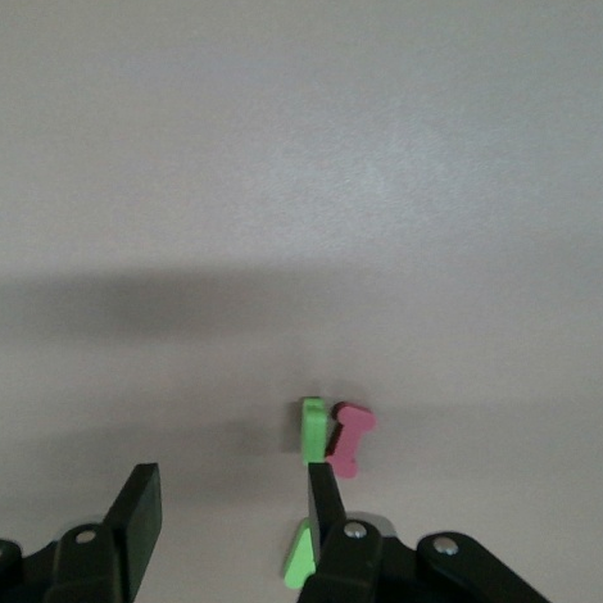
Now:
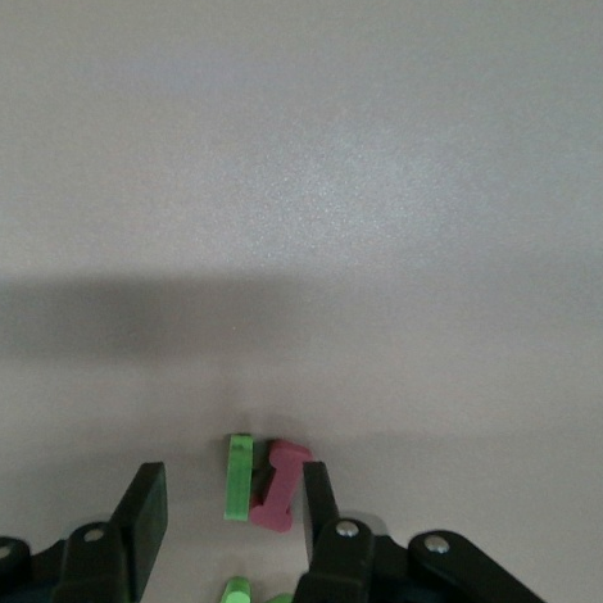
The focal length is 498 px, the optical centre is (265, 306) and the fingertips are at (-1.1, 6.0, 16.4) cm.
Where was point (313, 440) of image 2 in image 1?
[376, 402]
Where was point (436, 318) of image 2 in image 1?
[479, 296]
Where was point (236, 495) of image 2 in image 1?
[312, 446]
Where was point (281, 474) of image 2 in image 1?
[348, 429]
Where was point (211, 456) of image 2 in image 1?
[287, 415]
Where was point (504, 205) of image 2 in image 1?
[538, 197]
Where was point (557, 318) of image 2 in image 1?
[586, 294]
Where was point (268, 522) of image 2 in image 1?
[338, 470]
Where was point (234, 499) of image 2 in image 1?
[310, 450]
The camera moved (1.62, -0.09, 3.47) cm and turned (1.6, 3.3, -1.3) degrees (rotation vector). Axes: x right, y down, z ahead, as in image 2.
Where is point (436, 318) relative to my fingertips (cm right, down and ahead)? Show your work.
Same point in image 1: (479, 296)
Lens distortion: small
With the camera's turn undone = (479, 296) rotated by (-1.6, -3.3, 1.3) degrees = (446, 314)
Disparity in x = 446 - 436 = 10 px
Pixels from centre = 446 - 265 = 181 px
Depth = (focal length * move right - pixels from centre * move ahead) / disparity = (498 * 1.62 - 181 * 3.47) / 10 = (806.76 - 628.07) / 10 = 178.69 / 10 = 17.9 cm
Right of the camera = (x - centre x) * depth / focal length = (436 - 265) * 17.9 / 498 = 6.1 cm
Down from the camera = (y - centre y) * depth / focal length = (318 - 306) * 17.9 / 498 = 0.4 cm
Offset = (right, down, depth) - fingertips = (6.1, 0.4, 17.9) - (-1.1, 6.0, 16.4) = (7.2, -5.6, 1.5) cm
Between the fingers? no
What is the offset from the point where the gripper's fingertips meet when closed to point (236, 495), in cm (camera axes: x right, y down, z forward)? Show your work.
Same point in image 1: (312, 446)
Lens distortion: small
With the camera's turn undone = (312, 446) rotated by (-1.6, -3.3, 1.3) degrees = (280, 461)
Disparity in x = 280 - 236 = 44 px
Pixels from centre = 280 - 265 = 15 px
Depth = (focal length * move right - pixels from centre * move ahead) / disparity = (498 * 1.62 - 15 * 3.47) / 44 = (806.76 - 52.05) / 44 = 754.71 / 44 = 17.2 cm
Right of the camera = (x - centre x) * depth / focal length = (236 - 265) * 17.2 / 498 = -1.0 cm
Down from the camera = (y - centre y) * depth / focal length = (495 - 306) * 17.2 / 498 = 6.5 cm
Offset = (right, down, depth) - fingertips = (-1.0, 6.5, 17.2) - (-1.1, 6.0, 16.4) = (0.1, 0.5, 0.8) cm
Between the fingers? maybe
